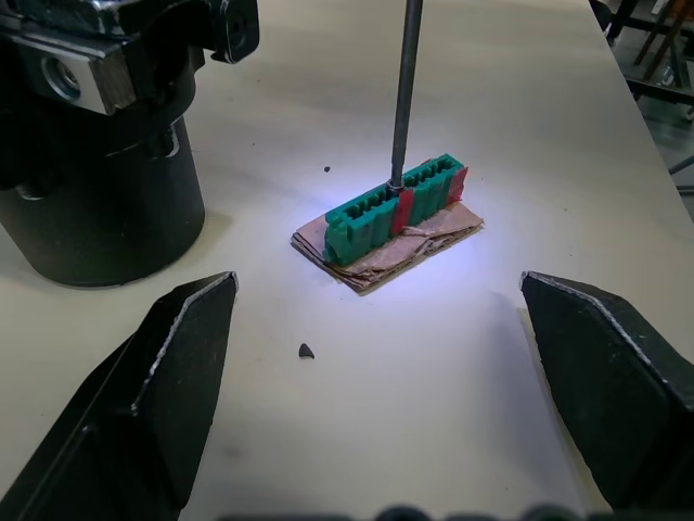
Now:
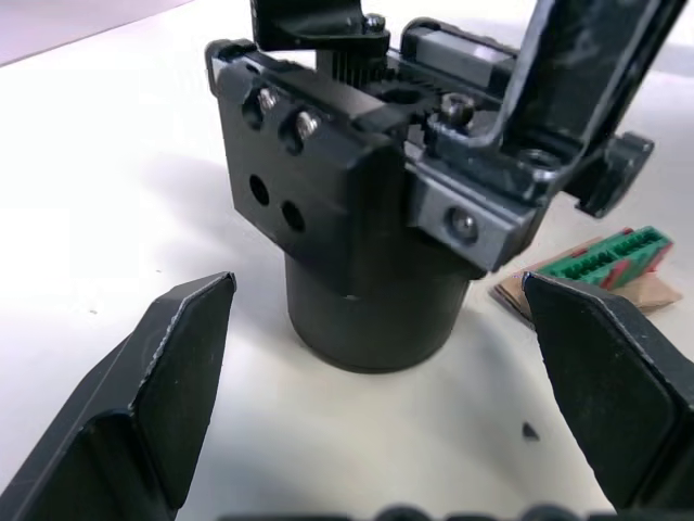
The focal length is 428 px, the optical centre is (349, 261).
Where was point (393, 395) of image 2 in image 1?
hidden
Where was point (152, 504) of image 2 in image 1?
on the gripper
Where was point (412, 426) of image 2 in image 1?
hidden
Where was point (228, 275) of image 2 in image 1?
on the gripper
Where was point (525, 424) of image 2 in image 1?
[302, 345]
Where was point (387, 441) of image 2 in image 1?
hidden
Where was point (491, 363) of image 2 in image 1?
[277, 295]
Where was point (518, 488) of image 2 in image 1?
[280, 408]
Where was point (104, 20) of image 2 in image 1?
out of view
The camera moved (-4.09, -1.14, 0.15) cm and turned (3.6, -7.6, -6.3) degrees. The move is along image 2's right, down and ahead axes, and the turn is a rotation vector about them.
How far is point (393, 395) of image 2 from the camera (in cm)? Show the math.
Match in image 1: hidden, so can't triangulate
Estimated depth: about 10.1 cm
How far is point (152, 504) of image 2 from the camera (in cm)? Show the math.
Match in image 1: it moves with the camera, so can't triangulate
Estimated depth: about 6.4 cm
